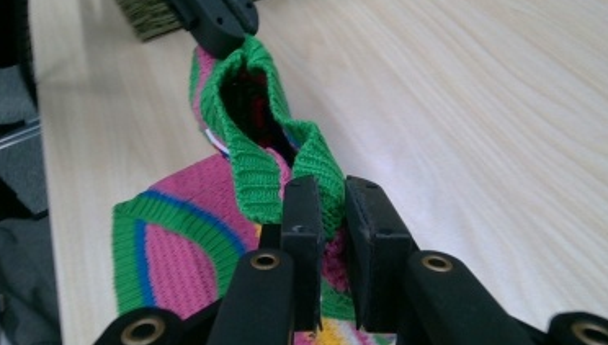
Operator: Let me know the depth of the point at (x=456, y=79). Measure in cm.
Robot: I'd say 28.4 cm.
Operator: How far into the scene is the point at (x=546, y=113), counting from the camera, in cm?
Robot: 26.1 cm or so.
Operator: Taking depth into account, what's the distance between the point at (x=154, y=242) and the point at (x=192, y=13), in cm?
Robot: About 15.2 cm.
